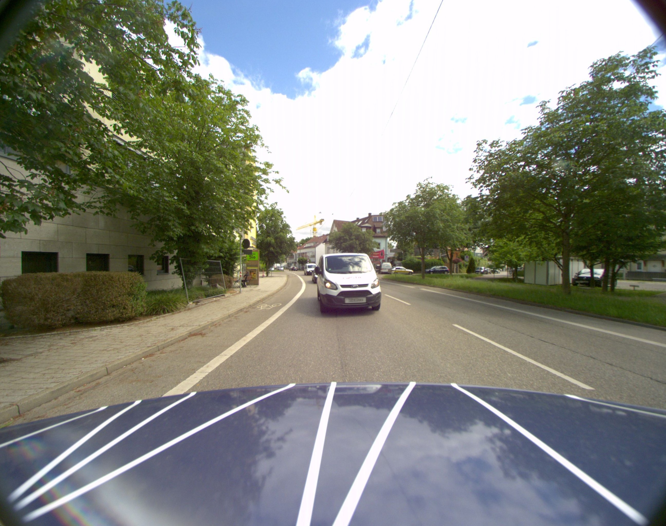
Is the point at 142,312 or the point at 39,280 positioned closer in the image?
the point at 39,280

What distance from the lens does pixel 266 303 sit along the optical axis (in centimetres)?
1119

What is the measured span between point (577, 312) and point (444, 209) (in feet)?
46.2

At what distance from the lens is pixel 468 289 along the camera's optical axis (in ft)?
45.0

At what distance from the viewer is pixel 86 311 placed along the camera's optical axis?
5.94 meters

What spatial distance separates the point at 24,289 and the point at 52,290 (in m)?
0.44

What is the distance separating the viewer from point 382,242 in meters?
48.2

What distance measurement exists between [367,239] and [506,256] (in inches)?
873

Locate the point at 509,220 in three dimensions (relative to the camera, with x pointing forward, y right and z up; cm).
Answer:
(1277, 958, 245)

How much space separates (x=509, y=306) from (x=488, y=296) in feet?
7.12

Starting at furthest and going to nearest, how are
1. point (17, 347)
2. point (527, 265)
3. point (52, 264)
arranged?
1. point (527, 265)
2. point (52, 264)
3. point (17, 347)

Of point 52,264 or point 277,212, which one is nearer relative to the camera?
point 52,264

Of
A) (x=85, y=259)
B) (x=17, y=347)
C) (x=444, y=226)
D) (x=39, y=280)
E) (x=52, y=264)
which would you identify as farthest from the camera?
(x=444, y=226)

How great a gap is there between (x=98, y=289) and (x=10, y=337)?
2.18 meters

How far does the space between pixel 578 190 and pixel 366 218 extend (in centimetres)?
4665

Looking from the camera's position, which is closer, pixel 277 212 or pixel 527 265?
pixel 527 265

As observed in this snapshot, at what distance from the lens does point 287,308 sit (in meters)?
9.41

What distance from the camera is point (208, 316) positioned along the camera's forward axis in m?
8.42

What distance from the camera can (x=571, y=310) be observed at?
794 centimetres

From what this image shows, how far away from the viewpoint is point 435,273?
105 feet

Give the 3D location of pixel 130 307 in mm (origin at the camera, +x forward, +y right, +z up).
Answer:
(6553, -5713, -1185)

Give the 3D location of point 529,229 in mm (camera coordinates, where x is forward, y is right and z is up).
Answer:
(11985, 9992, 1853)

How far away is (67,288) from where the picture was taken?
590cm
